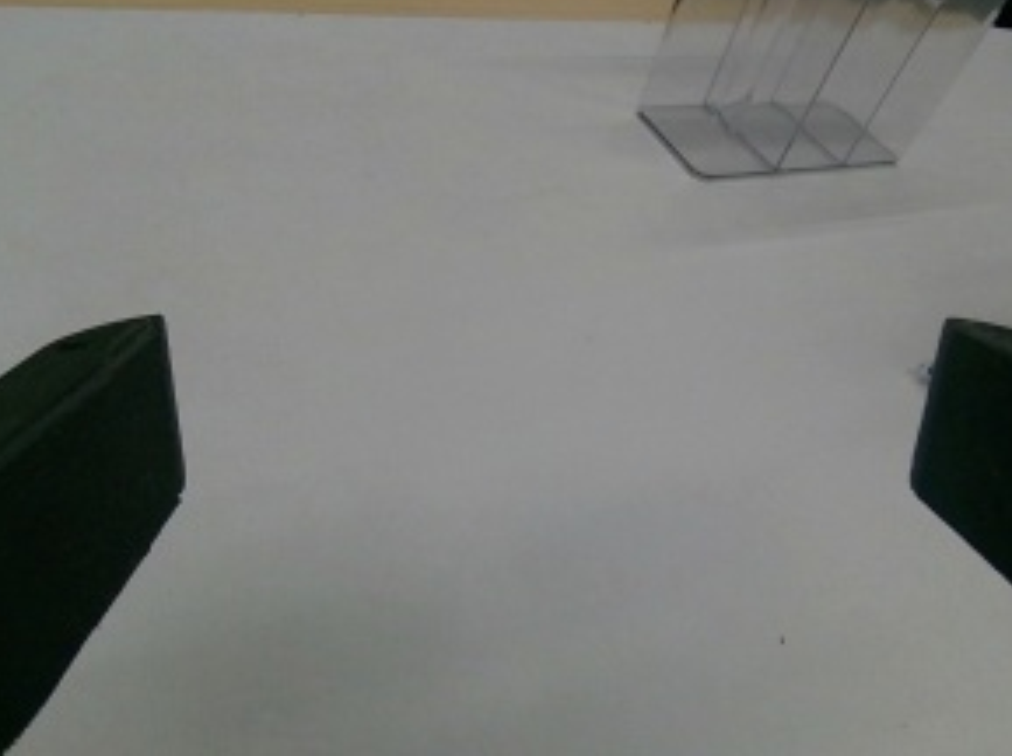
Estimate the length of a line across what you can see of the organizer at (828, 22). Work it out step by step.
Actual size ≈ 14.0 cm
Edges: (660, 47), (975, 47)
Size in pixels = 975 - 660 = 315 px
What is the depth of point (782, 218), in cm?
32.2
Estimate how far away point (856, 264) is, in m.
0.31
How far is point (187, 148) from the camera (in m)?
0.28
